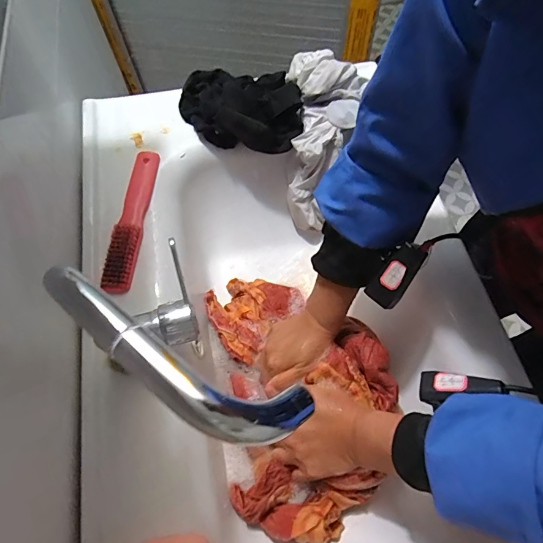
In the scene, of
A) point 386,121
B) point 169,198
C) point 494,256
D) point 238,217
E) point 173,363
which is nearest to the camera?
point 173,363

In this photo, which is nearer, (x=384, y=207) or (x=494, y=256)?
(x=384, y=207)

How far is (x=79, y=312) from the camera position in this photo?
0.227 meters

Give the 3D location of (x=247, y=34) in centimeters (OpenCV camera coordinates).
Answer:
(-5.0, -50.1, 83.7)

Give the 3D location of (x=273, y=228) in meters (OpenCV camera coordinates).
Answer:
(0.003, -0.069, 0.631)

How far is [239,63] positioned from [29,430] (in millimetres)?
823

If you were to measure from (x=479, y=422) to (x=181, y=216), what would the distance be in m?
0.431

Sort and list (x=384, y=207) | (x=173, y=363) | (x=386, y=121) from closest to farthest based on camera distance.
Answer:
(x=173, y=363), (x=386, y=121), (x=384, y=207)

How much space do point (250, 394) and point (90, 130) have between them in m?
0.429

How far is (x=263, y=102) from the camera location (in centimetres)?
54.5

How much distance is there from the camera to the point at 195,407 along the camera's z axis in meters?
0.216

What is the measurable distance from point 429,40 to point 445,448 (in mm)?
287

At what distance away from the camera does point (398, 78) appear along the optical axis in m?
0.290

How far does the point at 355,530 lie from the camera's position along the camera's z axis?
1.412 feet

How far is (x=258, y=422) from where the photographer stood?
216 millimetres

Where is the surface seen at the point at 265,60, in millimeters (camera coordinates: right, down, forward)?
(-14, -468, 881)

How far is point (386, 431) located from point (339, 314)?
0.429 ft

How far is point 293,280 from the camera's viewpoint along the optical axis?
2.024 feet

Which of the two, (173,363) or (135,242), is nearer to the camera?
(173,363)

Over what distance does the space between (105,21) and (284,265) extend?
71.7 cm

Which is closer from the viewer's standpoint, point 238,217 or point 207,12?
point 238,217

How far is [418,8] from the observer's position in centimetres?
25.7

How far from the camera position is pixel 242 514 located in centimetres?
43.1
